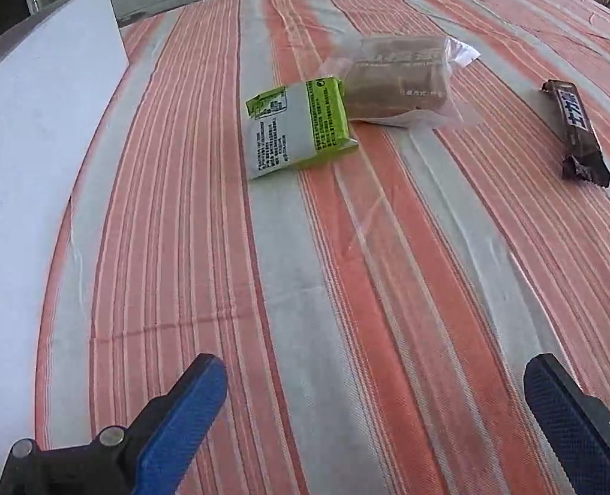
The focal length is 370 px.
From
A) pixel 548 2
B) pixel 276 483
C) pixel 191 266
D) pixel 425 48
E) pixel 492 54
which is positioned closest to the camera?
pixel 276 483

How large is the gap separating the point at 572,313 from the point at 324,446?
0.11 m

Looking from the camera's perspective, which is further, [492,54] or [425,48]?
[492,54]

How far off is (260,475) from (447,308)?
91 mm

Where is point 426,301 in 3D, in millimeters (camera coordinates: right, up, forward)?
(46, -21, 134)

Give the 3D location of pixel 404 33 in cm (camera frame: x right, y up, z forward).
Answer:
(8.2, 19.5, 28.6)

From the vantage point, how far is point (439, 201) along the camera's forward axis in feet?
0.53

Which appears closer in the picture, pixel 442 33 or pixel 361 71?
pixel 361 71

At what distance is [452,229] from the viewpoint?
153mm

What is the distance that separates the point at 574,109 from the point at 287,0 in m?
0.35

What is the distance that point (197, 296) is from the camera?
0.15 metres

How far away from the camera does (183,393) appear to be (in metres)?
0.09

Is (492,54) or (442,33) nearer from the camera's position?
(492,54)

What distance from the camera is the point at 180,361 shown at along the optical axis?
13.2cm

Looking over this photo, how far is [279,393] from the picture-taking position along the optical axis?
0.397 ft

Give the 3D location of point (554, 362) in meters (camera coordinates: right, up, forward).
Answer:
(0.073, -0.035, 0.088)

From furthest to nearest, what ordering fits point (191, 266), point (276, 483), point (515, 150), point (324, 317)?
point (515, 150) → point (191, 266) → point (324, 317) → point (276, 483)

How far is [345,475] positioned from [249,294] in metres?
0.08

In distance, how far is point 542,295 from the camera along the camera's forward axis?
127 mm

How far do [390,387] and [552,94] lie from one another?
0.789 ft

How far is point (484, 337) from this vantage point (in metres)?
0.12

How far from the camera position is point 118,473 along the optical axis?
0.194 ft

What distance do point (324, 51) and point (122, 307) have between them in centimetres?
23.9
